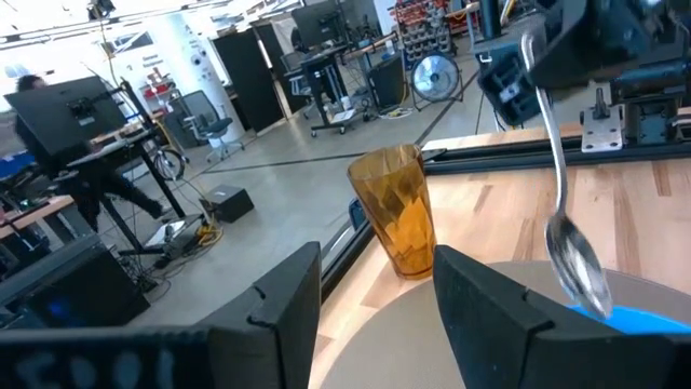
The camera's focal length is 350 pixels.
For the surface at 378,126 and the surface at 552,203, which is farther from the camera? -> the surface at 378,126
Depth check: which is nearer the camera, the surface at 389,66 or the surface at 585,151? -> the surface at 585,151
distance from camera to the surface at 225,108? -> 494 cm
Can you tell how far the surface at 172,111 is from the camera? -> 464 cm
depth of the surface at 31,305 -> 191 cm
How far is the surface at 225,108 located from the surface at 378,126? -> 232 cm
